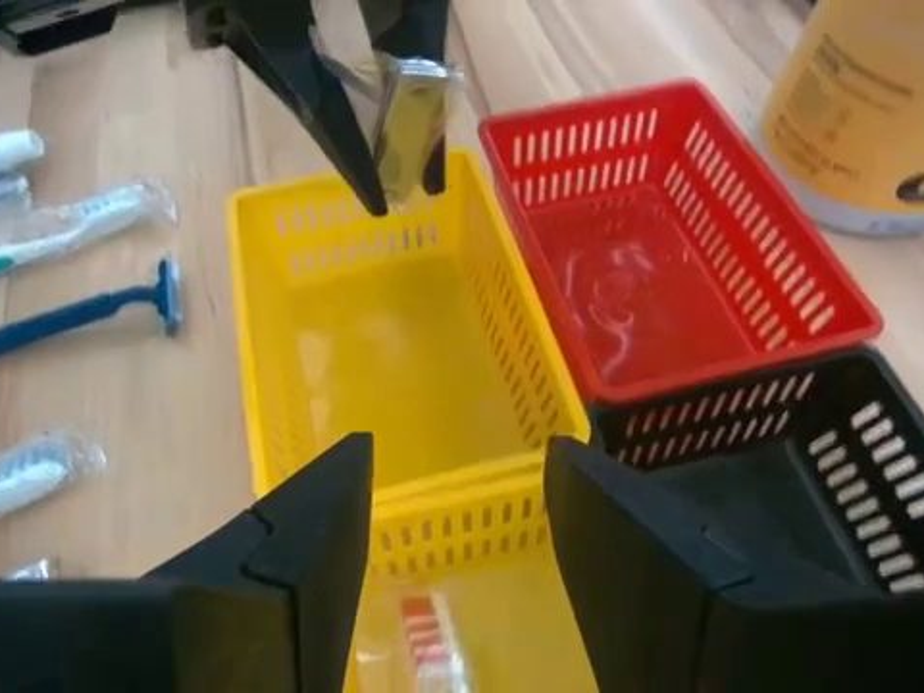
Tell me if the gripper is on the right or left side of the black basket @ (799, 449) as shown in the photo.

Left

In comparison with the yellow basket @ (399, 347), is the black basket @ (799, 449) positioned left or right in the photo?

Right

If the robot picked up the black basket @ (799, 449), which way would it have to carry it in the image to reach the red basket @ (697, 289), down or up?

Up

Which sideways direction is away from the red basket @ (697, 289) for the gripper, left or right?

Left

